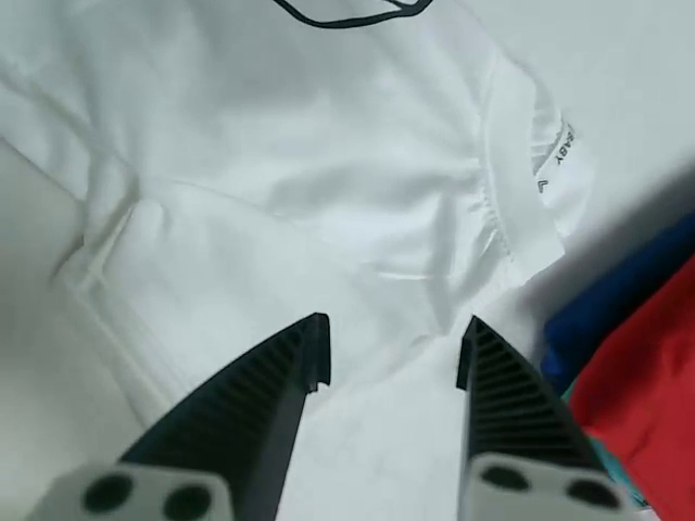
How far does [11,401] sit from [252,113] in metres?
0.160

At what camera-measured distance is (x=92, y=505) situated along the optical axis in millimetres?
68

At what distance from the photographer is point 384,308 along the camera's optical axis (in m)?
0.221

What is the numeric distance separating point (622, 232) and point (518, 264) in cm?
5.1

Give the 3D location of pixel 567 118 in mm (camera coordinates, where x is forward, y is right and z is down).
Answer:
(215, 91, -62)

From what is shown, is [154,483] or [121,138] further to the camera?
[121,138]

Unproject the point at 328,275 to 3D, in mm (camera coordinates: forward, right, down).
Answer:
(216, -13, 6)

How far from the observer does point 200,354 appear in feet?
0.706

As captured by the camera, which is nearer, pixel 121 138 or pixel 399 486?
pixel 121 138

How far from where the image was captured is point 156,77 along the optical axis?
19.3 centimetres

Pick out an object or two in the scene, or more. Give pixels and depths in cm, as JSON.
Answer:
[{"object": "collar label", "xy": [552, 162], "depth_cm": 21.8}]

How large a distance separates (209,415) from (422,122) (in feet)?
0.509

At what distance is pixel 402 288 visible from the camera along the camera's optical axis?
0.722 ft

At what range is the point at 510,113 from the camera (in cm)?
21.2

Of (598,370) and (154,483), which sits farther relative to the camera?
(598,370)

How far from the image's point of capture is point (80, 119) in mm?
193

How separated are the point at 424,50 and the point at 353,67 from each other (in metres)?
0.030

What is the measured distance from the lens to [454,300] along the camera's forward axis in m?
0.224
